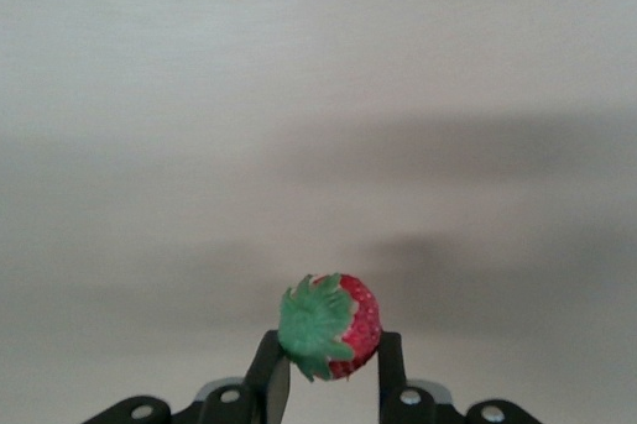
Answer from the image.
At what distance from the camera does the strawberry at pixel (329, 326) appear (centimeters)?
Approximately 14.1 centimeters.

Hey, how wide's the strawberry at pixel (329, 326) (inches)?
Approximately 1.2 inches.

